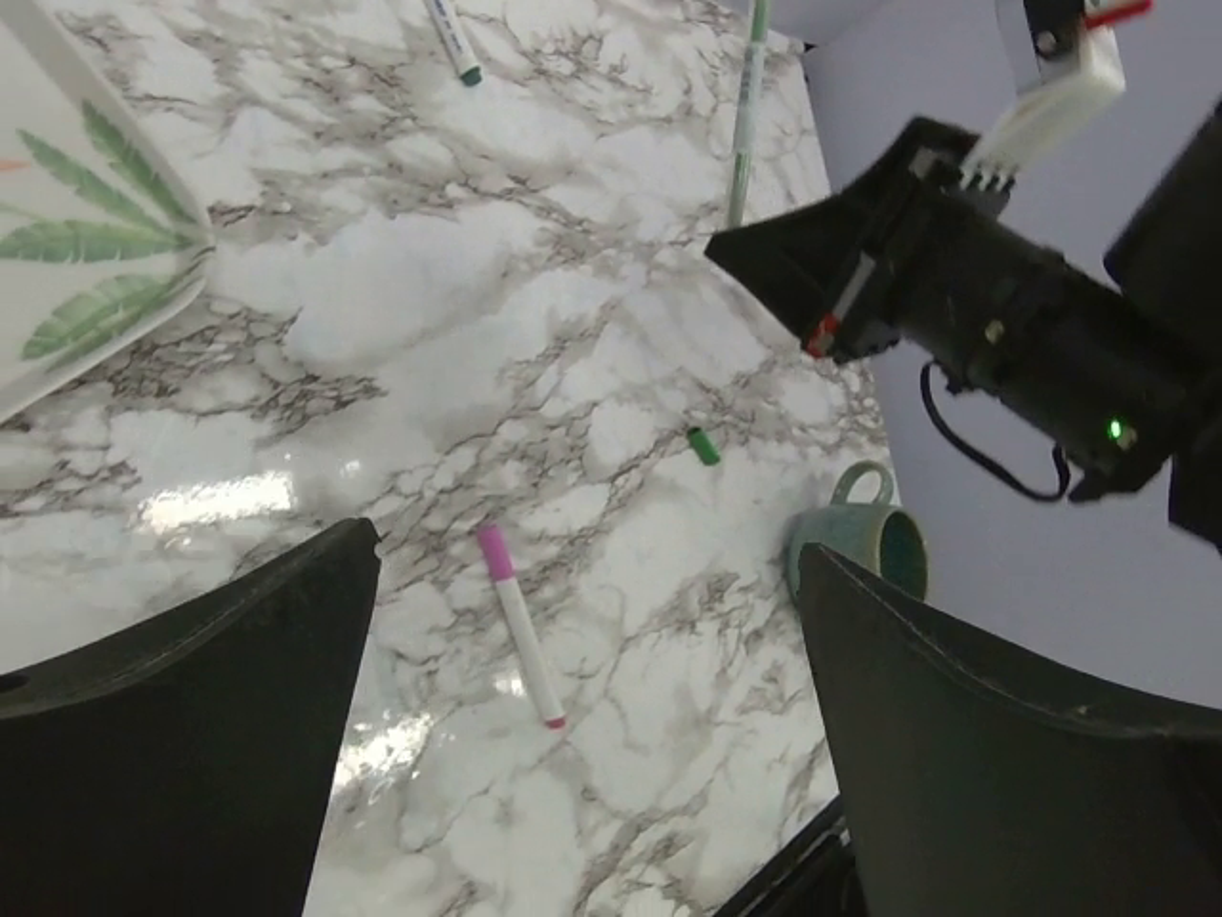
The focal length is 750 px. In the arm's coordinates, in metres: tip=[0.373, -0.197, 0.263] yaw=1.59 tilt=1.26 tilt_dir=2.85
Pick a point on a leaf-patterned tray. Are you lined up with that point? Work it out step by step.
Leaf-patterned tray: pixel (104, 230)
Where the gripper would land if it went straight down: (214, 617)
Error right in the picture: about -0.065 m
Error up in the picture: about 0.156 m
Picture right, in the arm's axes = (cos(yaw), sin(yaw)) = (cos(1.59), sin(1.59)) = (-0.019, 1.000)
Picture up, in the arm's axes = (-sin(yaw), cos(yaw)) = (-1.000, -0.019)
Move = error right * picture right + error up * picture up = -0.065 * (-0.019, 1.000) + 0.156 * (-1.000, -0.019) = (-0.155, -0.068) m
Goal = tip + move = (0.373, -0.197) + (-0.155, -0.068) = (0.218, -0.265) m
Distance to move = sqrt((-0.155)^2 + (-0.068)^2) = 0.169 m
Lined up (within 0.02 m)? 0.169 >= 0.02, so no
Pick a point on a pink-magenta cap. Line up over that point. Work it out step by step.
Pink-magenta cap: pixel (489, 535)
Where the gripper would land if it went straight down: (214, 617)
Error right in the picture: about 0.134 m
Error up in the picture: about 0.050 m
Picture right, in the arm's axes = (cos(yaw), sin(yaw)) = (cos(1.59), sin(1.59)) = (-0.019, 1.000)
Picture up, in the arm's axes = (-sin(yaw), cos(yaw)) = (-1.000, -0.019)
Move = error right * picture right + error up * picture up = 0.134 * (-0.019, 1.000) + 0.050 * (-1.000, -0.019) = (-0.053, 0.133) m
Goal = tip + move = (0.373, -0.197) + (-0.053, 0.133) = (0.320, -0.064) m
Distance to move = sqrt((-0.053)^2 + 0.133^2) = 0.143 m
Lined up already (within 0.02 m)? 0.143 >= 0.02, so no
